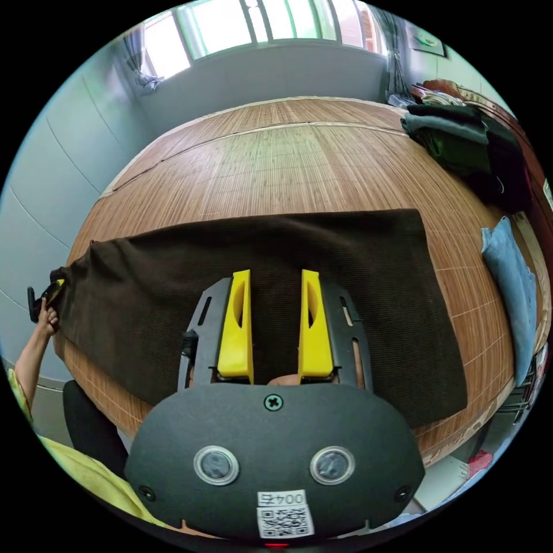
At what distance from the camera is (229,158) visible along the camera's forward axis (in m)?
0.365

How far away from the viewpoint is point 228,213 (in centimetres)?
27.2

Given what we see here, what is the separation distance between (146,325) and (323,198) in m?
0.361

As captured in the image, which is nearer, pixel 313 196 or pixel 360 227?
pixel 360 227

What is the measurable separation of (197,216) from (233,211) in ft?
0.254

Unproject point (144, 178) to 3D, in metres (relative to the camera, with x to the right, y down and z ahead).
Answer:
(-0.550, -0.422, 0.467)

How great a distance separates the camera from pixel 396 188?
24.8cm

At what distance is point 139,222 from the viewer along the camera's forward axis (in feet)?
1.095

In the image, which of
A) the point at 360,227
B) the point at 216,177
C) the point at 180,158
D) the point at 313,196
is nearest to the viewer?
the point at 360,227

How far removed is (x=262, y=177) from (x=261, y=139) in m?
0.244

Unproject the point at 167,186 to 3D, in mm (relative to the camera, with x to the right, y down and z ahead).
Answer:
(-318, -273, 372)

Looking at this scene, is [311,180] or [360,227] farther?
[311,180]

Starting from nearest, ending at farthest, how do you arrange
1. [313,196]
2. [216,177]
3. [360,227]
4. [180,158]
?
[360,227] → [313,196] → [216,177] → [180,158]

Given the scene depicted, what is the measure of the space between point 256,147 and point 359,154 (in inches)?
11.23

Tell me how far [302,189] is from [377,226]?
151 millimetres

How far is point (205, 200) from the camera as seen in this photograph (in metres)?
0.300

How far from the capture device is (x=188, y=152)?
1.501 feet

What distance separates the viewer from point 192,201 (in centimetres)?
31.1

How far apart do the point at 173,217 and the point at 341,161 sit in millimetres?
404

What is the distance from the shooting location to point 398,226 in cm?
18.8

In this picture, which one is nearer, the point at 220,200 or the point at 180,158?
the point at 220,200

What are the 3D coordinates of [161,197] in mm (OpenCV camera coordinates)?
(-320, -230, 355)

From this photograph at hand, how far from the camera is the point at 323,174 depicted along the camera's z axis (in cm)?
28.4
